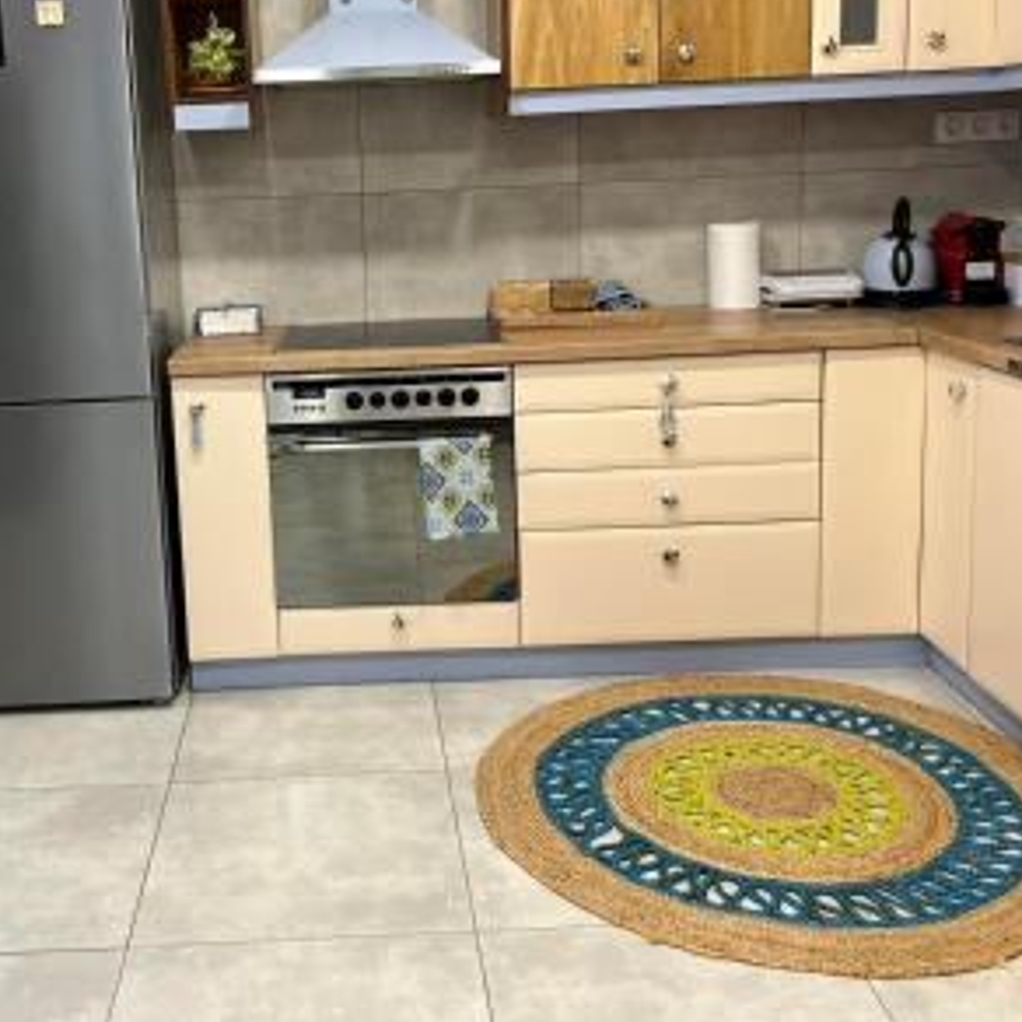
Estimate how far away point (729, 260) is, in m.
3.445
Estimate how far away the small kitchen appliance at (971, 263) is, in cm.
334.8
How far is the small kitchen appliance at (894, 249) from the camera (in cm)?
340.2
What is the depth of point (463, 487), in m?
3.152
